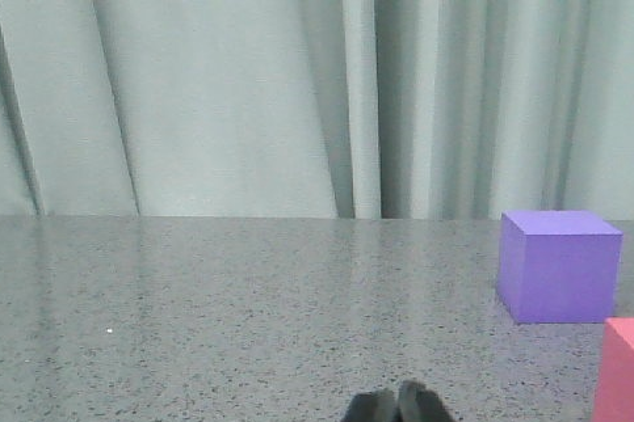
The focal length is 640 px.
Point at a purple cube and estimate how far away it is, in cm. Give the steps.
Position in the image: (559, 256)
Edge pixels: (499, 265), (617, 268)
Apparent size = sqrt((617 - 499)^2 + (268 - 265)^2) = 118 px
True size ≈ 7.8 cm
Depth = focal length * true size / apparent size = 640 * 7.8 / 118 = 42.3 cm
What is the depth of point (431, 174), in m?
0.65
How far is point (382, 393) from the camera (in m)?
0.12
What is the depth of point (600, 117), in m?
0.65
